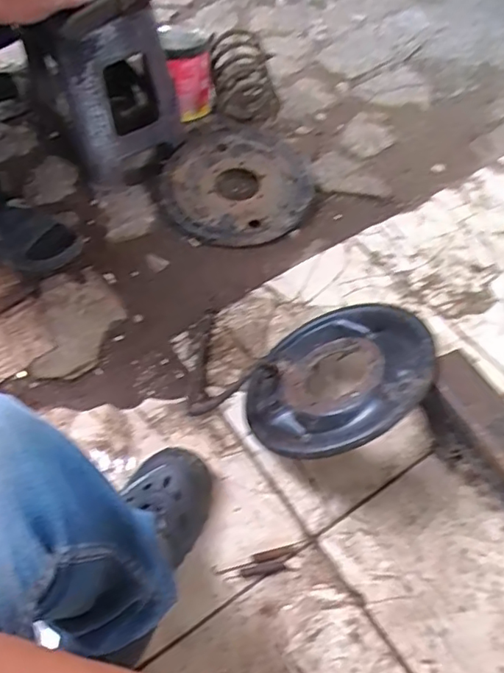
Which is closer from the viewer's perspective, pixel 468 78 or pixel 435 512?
pixel 435 512

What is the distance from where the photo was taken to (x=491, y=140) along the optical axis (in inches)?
46.31

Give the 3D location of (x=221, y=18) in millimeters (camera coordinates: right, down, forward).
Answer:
(-83, -871, 1494)

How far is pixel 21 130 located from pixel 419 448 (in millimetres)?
1104

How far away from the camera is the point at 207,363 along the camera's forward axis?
87.8cm

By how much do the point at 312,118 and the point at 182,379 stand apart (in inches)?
28.20

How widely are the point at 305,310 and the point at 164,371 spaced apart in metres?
0.263

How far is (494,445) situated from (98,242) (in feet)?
2.490

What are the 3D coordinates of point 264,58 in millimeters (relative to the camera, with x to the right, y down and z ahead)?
(30, -674, 1322)

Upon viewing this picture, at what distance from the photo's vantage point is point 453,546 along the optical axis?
2.290 ft

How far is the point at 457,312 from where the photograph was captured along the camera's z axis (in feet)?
3.037

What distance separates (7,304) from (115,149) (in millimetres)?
372

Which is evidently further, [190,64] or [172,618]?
[190,64]

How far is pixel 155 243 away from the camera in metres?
1.035

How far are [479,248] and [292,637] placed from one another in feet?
2.380

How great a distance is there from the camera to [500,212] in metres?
1.042

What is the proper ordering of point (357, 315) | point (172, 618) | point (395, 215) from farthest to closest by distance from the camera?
point (395, 215)
point (357, 315)
point (172, 618)

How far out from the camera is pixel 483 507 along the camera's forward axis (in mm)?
728

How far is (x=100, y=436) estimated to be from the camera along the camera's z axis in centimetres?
80.0

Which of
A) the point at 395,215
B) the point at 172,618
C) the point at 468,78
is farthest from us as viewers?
the point at 468,78

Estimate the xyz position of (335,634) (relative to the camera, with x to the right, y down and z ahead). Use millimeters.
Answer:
(99, 352, 646)

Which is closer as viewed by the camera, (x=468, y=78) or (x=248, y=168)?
(x=248, y=168)

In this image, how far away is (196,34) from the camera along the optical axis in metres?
1.252
